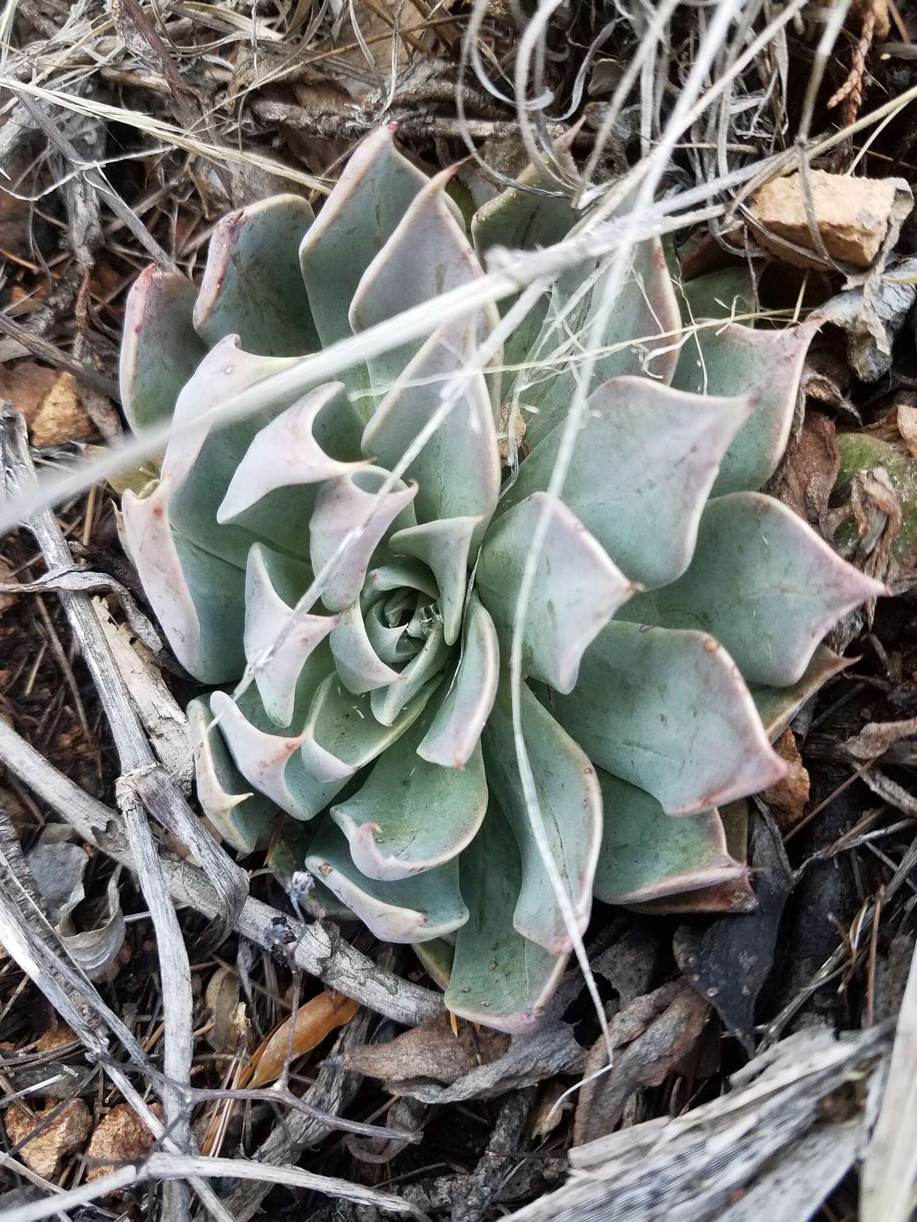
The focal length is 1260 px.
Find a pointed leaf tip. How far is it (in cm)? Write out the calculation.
Pixel: (759, 588)
Endpoints: (637, 595), (877, 595)
Size in pixels = 877 − 637 = 240 px
True size ≈ 4.1 cm
Distance = focal length × true size ÷ size in pixels = 1260 × 4.1 ÷ 240 = 21.5 cm
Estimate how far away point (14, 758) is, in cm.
26.1
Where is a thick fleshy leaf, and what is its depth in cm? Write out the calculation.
Pixel: (555, 809)
Endpoints: (523, 684), (568, 949)
Size in pixels = √((568 − 523)² + (949 − 684)²) = 269 px
True size ≈ 4.7 cm
Distance = focal length × true size ÷ size in pixels = 1260 × 4.7 ÷ 269 = 22.0 cm
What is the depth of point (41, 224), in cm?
30.0
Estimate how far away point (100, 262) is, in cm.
29.9
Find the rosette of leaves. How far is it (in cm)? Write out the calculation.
Pixel: (451, 556)
Endpoints: (292, 196), (622, 898)
Size in pixels = √((622 − 292)² + (898 − 196)²) = 776 px
True size ≈ 13.9 cm
Distance = focal length × true size ÷ size in pixels = 1260 × 13.9 ÷ 776 = 22.6 cm
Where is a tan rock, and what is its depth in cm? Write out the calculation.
Pixel: (833, 213)
Endpoints: (750, 219), (892, 213)
Size in pixels = √((892 − 750)² + (219 − 213)²) = 142 px
True size ≈ 2.7 cm
Distance = focal length × true size ÷ size in pixels = 1260 × 2.7 ÷ 142 = 24.0 cm
